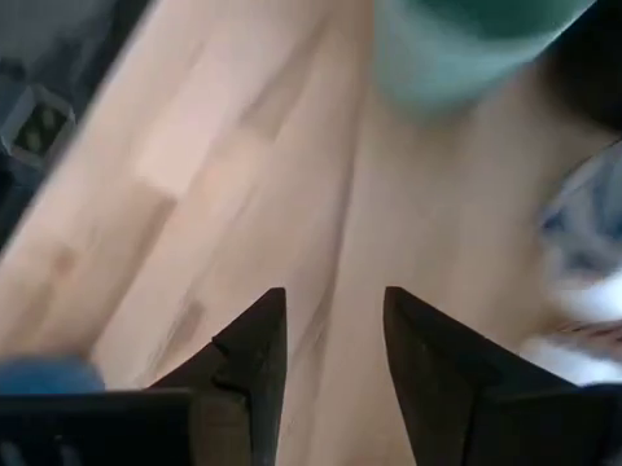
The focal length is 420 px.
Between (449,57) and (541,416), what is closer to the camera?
(541,416)

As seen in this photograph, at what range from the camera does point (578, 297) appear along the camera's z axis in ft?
0.58

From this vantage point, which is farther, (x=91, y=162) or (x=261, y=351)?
(x=91, y=162)

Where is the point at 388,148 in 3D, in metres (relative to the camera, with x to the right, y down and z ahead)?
(0.048, -0.053, 0.264)

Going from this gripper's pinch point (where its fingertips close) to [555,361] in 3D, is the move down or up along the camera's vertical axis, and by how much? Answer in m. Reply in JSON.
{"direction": "down", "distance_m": 0.032}

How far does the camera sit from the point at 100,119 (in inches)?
12.18

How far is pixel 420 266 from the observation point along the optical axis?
259mm

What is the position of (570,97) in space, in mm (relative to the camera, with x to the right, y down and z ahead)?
(143, -75, 236)

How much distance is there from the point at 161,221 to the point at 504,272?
233 millimetres

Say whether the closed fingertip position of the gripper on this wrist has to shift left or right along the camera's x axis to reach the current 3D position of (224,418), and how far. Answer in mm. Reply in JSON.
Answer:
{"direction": "left", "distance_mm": 16}

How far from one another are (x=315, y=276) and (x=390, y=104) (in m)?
0.13

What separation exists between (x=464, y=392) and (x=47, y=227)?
0.32 m

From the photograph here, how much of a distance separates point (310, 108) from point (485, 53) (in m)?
0.16

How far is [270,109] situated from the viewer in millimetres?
312

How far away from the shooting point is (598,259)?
0.630 feet

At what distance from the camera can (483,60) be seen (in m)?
0.17

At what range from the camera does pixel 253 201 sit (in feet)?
1.00

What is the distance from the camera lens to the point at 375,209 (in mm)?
261

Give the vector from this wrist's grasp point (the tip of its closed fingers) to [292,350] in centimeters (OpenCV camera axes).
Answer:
(-2.1, 6.4, 18.9)

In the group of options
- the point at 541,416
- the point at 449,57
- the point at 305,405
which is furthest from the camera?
the point at 305,405

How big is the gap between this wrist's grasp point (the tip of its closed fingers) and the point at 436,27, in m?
0.13

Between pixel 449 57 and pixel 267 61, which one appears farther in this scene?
pixel 267 61

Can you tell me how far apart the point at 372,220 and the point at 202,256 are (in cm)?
12.6

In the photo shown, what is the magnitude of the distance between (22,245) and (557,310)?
365mm

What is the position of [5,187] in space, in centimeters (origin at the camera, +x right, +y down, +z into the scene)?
(-22.6, -3.4, 30.3)

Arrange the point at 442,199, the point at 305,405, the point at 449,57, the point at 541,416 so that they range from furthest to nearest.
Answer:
the point at 305,405 > the point at 442,199 > the point at 449,57 > the point at 541,416

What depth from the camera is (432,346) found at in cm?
7.6
